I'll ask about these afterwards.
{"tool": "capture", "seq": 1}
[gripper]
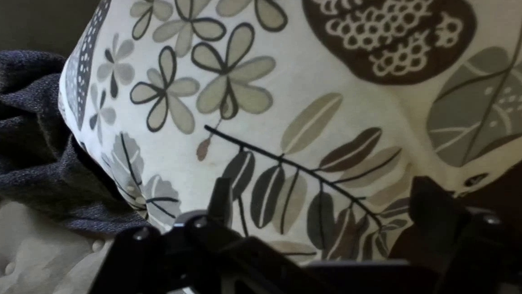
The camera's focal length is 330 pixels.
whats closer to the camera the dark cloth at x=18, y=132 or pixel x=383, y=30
pixel x=383, y=30
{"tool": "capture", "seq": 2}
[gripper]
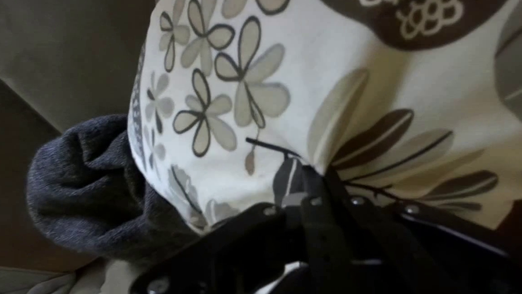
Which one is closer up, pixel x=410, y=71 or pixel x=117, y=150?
pixel x=410, y=71
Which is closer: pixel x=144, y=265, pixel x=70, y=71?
pixel x=70, y=71
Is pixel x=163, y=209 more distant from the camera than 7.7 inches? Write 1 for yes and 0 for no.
1
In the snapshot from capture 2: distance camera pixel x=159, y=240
19.0 inches
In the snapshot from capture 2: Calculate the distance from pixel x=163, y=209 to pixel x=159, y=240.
3.6 inches
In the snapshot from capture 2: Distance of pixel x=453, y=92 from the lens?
5.4 inches
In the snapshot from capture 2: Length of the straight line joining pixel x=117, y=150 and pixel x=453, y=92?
15.5 inches
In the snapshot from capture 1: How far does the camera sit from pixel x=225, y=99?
8.3 inches
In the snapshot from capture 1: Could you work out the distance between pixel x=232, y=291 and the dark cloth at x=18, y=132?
17.8 inches
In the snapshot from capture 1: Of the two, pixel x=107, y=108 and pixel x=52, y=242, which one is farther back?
pixel x=52, y=242
